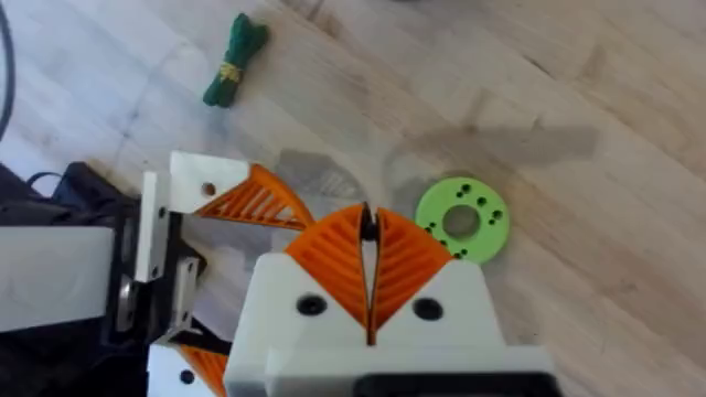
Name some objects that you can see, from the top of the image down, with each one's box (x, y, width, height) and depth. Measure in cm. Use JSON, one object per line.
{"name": "green string bundle", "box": [203, 13, 66, 95], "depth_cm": 40.8}
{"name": "green plastic ring", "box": [415, 176, 95, 89], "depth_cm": 39.1}

